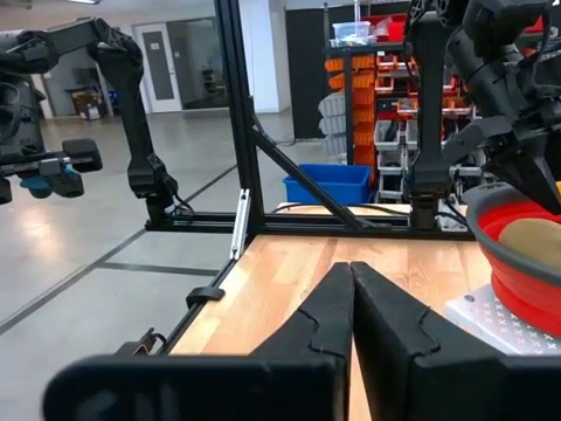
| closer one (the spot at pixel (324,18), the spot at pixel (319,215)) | The spot at pixel (319,215). |
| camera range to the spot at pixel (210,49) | 5.63 metres. |
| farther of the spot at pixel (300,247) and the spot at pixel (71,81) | The spot at pixel (71,81). |
